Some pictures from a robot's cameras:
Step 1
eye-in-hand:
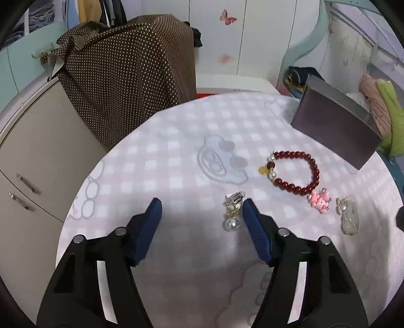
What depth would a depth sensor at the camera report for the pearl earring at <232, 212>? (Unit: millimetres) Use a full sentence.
Seen from the camera, the pearl earring at <232, 212> lies at a depth of 122 mm.

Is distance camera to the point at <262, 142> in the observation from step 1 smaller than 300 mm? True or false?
True

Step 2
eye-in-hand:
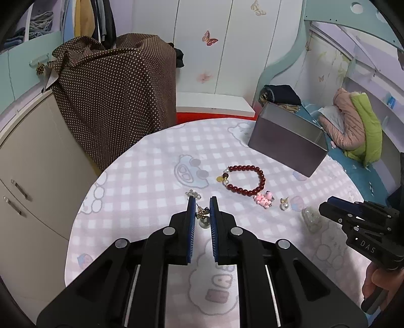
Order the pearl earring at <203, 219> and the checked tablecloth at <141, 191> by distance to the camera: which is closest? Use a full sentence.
The nearer to the camera, of the pearl earring at <203, 219> and the checked tablecloth at <141, 191>, is the pearl earring.

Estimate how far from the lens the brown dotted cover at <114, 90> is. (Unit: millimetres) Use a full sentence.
In this image, the depth of the brown dotted cover at <114, 90> is roughly 466 mm.

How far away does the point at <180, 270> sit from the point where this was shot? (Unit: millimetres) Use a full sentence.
From where the picture was taken, the point at <180, 270> is about 133 mm away.

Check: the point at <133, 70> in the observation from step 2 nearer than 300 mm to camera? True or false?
False

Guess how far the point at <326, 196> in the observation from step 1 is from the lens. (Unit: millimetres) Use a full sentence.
The point at <326, 196> in the observation from step 1 has a depth from the camera of 117 mm.

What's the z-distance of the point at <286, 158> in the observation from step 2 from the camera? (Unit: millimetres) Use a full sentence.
The camera is separated from the point at <286, 158> in the observation from step 2 by 253 mm.

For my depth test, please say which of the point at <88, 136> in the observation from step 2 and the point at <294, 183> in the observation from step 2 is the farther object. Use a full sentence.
As for the point at <88, 136> in the observation from step 2 and the point at <294, 183> in the observation from step 2, the farther away is the point at <88, 136> in the observation from step 2.

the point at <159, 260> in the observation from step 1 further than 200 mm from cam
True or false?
False

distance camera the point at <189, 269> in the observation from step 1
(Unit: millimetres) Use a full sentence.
The camera is separated from the point at <189, 269> in the observation from step 1 by 93 mm.

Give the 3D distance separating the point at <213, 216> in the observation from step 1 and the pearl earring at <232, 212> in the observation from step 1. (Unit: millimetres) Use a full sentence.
Taking depth into account, the point at <213, 216> in the observation from step 1 and the pearl earring at <232, 212> in the observation from step 1 are 17 mm apart.

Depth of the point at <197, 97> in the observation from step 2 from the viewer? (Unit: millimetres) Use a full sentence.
The point at <197, 97> in the observation from step 2 lies at roughly 1167 mm from the camera.

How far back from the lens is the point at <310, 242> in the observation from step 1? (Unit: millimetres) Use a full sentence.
The point at <310, 242> in the observation from step 1 has a depth from the camera of 64 mm.

